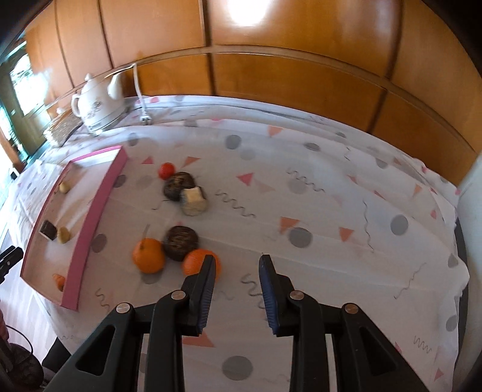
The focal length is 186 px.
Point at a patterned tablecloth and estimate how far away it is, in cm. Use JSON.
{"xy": [331, 211], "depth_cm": 24.0}
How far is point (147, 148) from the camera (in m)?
0.326
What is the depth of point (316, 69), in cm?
26.6
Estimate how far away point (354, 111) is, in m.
0.300
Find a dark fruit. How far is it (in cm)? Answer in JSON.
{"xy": [177, 185], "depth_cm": 24.2}
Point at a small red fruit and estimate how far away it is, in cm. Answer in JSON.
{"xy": [166, 170], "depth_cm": 26.3}
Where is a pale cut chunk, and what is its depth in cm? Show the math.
Location: (194, 200)
Opposite edges: (190, 188), (196, 215)
Size in the image = √((196 − 190)² + (215 − 188)²) = 28 px
True size ≈ 3.6 cm
Depth = focal length × true size / size in the image = 186 × 3.6 / 28 = 23.9 cm
